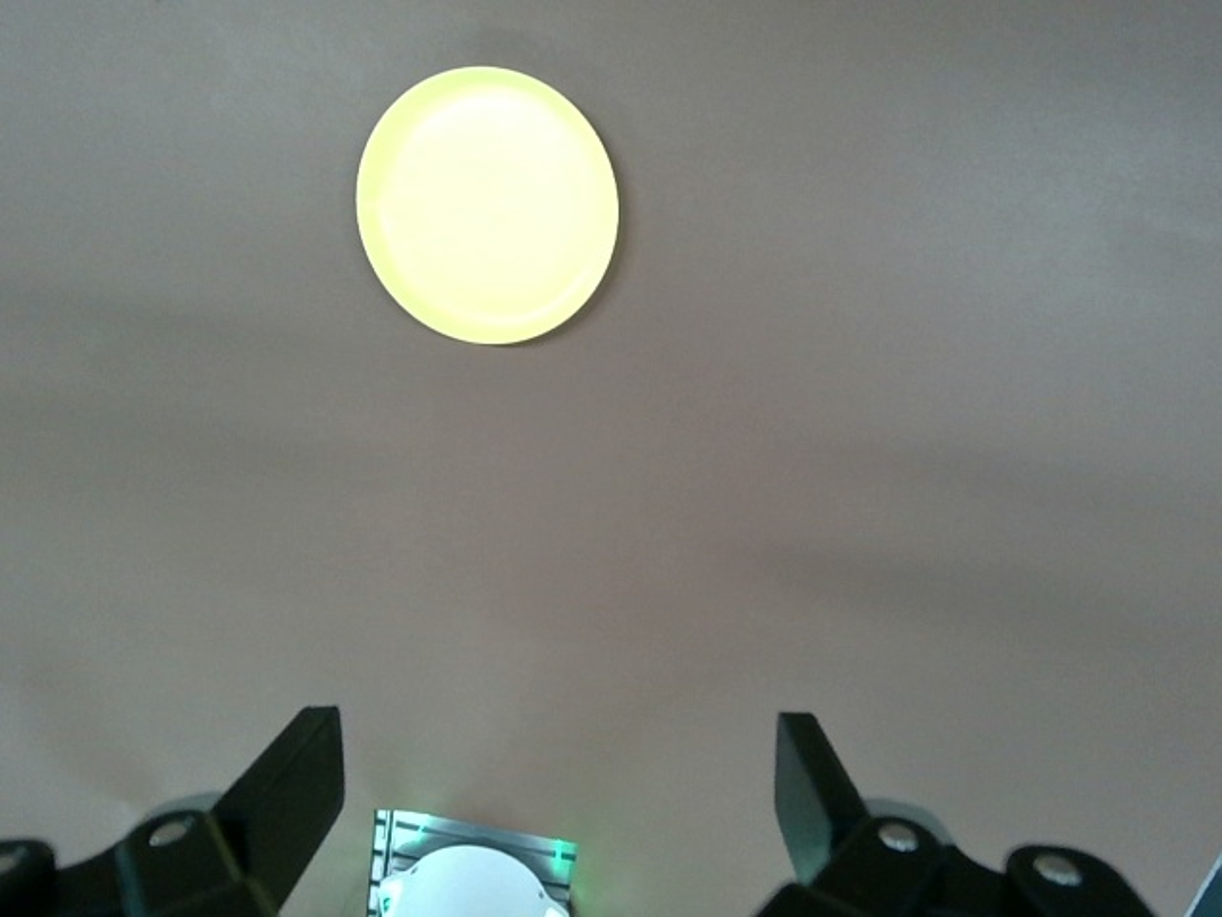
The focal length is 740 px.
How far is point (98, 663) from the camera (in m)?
0.670
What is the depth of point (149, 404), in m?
0.590
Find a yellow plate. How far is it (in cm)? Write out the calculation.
Location: (487, 203)
Endpoints: (487, 67), (487, 344)
Size in pixels = 344 - 67 = 277 px
Real size ≈ 18.7 cm
Distance = focal length × real size / size in pixels = 740 × 18.7 / 277 = 50.0 cm
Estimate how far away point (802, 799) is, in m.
0.127
